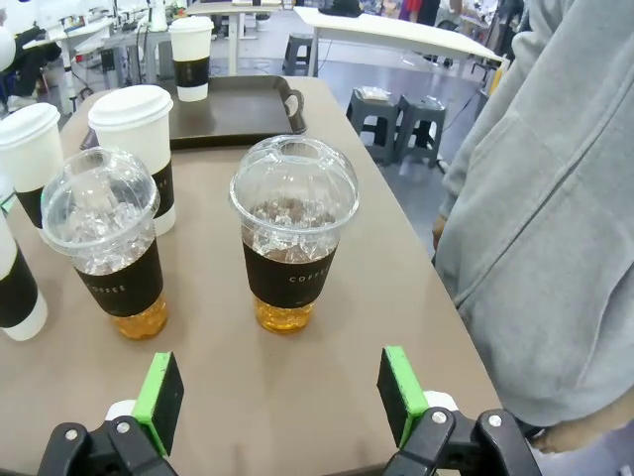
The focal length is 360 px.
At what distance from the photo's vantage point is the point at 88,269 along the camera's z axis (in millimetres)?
218

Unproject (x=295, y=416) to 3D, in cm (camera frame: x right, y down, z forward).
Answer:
(-1.8, 14.1, 27.6)

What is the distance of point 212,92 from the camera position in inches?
28.22

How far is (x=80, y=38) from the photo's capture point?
5.440 ft

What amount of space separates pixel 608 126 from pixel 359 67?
4.032 metres

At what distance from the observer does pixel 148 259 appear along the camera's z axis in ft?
0.816

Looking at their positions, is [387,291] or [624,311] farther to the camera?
[387,291]

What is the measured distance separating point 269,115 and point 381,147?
1728mm

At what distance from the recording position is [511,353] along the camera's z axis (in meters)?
0.334

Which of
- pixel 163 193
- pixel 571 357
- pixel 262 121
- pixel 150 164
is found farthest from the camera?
pixel 262 121

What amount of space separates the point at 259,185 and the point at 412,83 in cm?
395.7

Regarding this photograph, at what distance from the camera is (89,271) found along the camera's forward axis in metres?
0.219

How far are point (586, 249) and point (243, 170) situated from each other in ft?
0.938

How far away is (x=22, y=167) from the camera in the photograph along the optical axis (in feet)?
0.919

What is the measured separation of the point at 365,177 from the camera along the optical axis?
1.764ft

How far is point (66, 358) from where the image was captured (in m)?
0.275

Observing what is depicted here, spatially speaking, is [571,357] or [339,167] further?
[571,357]

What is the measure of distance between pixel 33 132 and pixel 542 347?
0.555 metres

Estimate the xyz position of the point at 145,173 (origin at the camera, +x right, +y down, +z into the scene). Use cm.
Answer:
(-12.0, -5.1, 22.6)

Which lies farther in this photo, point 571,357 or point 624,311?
point 571,357

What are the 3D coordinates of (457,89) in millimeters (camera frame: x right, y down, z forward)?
(1628, -1826, 3704)

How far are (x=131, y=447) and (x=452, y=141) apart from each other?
3.001 metres

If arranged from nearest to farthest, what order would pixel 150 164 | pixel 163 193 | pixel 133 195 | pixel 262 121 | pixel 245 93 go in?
1. pixel 133 195
2. pixel 150 164
3. pixel 163 193
4. pixel 262 121
5. pixel 245 93
